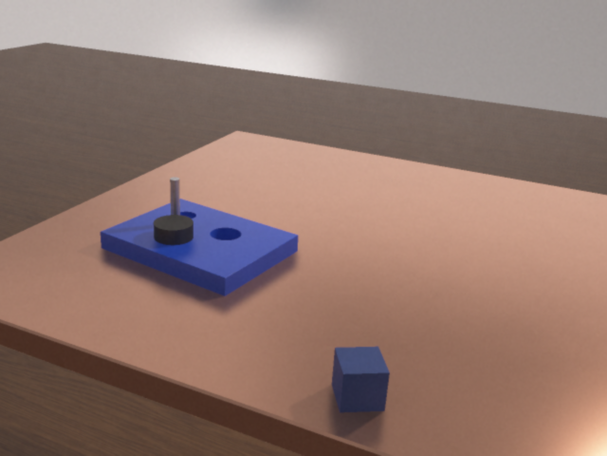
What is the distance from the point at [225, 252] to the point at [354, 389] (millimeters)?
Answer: 268
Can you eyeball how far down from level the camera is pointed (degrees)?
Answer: 23
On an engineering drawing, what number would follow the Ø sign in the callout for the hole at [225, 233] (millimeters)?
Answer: 37
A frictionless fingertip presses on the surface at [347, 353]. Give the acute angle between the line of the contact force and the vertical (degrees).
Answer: 0
